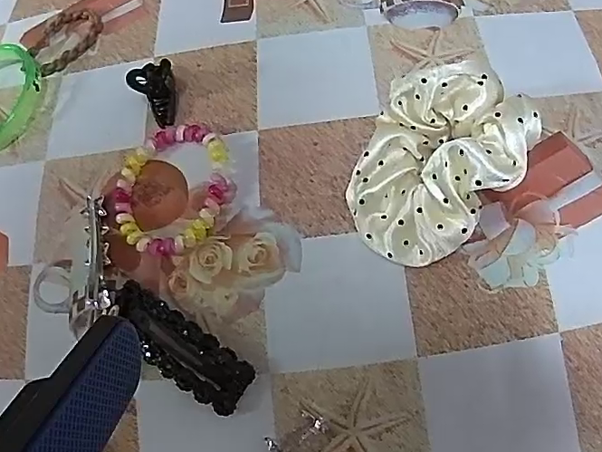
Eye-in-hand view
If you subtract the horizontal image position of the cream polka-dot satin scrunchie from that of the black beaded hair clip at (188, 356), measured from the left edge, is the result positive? no
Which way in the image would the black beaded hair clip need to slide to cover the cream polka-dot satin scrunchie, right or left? right
